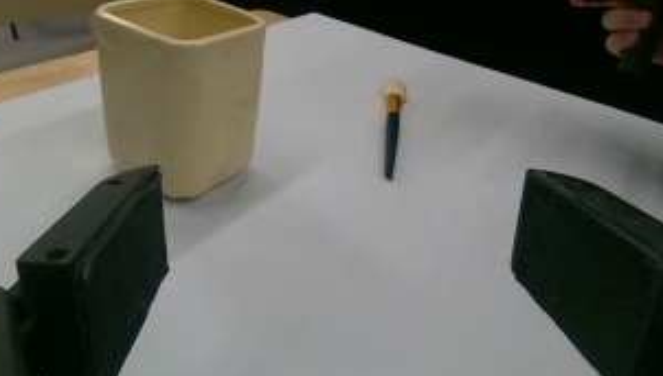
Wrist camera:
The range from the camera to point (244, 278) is 27.2 cm.
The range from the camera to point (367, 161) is 40.0 cm.
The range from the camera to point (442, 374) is 24.4 cm.
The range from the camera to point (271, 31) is 62.5 cm.
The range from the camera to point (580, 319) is 8.5 cm.
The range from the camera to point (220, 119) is 29.4 cm.
